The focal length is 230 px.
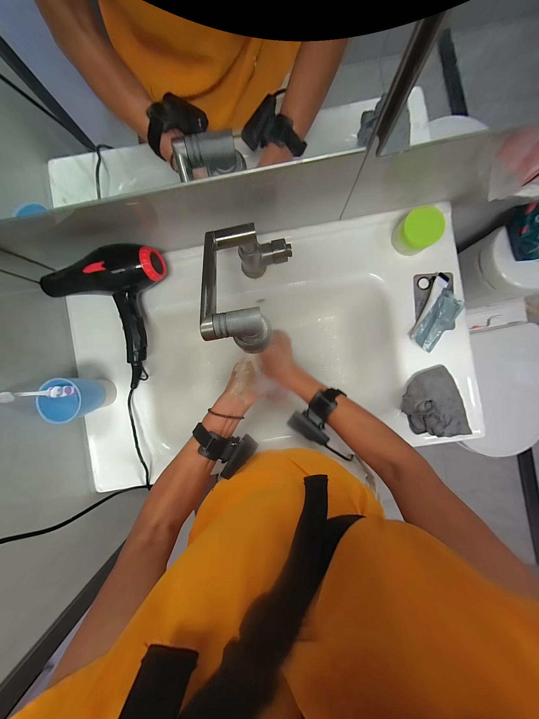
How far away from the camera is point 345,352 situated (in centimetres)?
58.4

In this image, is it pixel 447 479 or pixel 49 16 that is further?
pixel 447 479

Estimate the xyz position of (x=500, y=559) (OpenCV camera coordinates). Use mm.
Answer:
(187, 162, 189)

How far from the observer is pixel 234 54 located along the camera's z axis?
0.332 meters

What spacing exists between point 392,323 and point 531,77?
1871 mm

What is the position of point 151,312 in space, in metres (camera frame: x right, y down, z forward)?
(-0.248, -0.098, 0.493)

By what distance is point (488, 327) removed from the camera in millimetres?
854

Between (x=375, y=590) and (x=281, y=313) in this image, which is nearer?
(x=375, y=590)

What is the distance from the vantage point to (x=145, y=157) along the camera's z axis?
1.379ft

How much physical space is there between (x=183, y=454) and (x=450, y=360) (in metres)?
0.522

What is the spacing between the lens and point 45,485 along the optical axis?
41.5cm

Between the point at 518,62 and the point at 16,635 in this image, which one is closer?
the point at 16,635

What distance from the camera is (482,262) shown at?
56.9 cm

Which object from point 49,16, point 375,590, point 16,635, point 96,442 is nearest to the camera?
point 375,590

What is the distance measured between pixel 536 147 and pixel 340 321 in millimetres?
364

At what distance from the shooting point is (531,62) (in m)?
1.176

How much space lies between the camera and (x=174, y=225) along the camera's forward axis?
1.498 feet

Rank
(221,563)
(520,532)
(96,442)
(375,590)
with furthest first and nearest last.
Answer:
(520,532), (96,442), (221,563), (375,590)

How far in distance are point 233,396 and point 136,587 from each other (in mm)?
240

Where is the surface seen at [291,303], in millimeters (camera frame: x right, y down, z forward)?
(52, -129, 545)

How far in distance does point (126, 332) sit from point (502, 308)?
116.4cm

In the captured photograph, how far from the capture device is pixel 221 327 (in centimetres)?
23.6

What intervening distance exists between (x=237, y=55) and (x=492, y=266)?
65.0 cm
